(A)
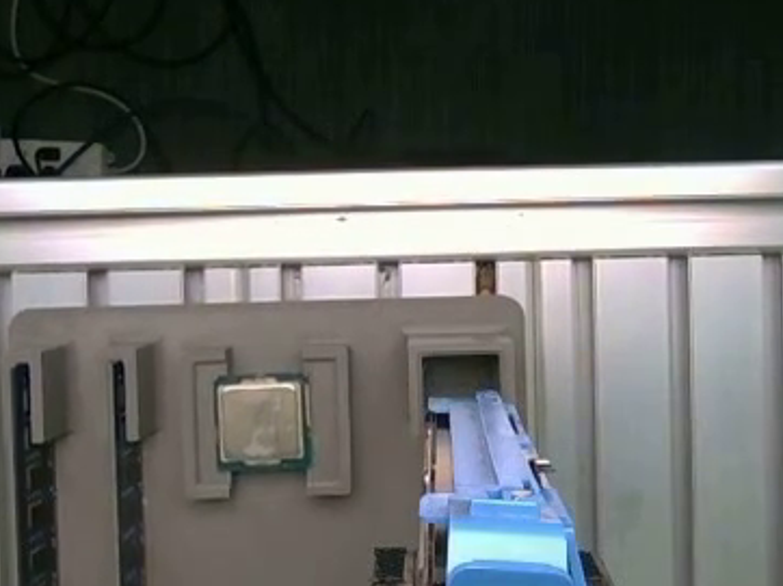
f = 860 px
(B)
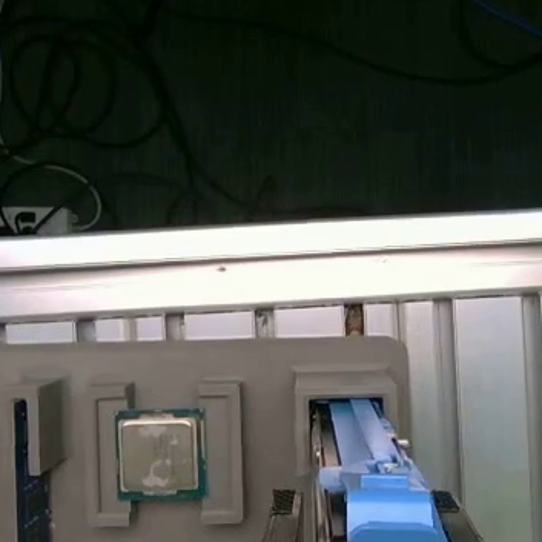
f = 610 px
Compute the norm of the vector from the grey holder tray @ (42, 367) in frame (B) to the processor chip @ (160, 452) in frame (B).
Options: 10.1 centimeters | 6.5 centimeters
6.5 centimeters
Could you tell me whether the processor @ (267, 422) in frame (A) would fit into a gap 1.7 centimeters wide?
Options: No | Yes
No
